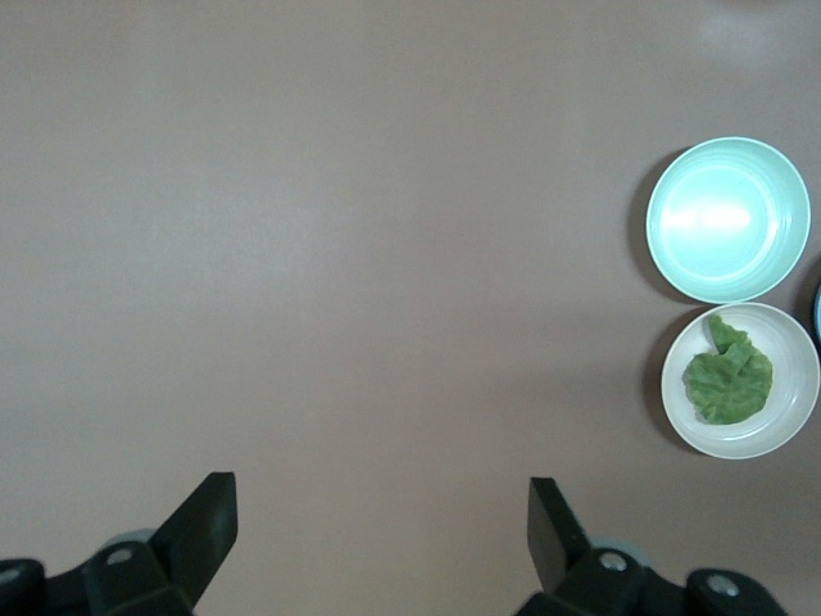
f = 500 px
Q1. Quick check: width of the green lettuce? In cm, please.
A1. Around 10.5 cm across.

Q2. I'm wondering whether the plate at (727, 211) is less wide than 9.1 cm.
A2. No

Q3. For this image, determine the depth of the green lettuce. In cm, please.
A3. Depth: 62.5 cm.

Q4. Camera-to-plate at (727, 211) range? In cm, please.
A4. The plate at (727, 211) sits about 61.0 cm away.

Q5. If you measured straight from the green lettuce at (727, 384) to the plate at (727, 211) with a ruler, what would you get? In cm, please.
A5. I'd say 21.7 cm.

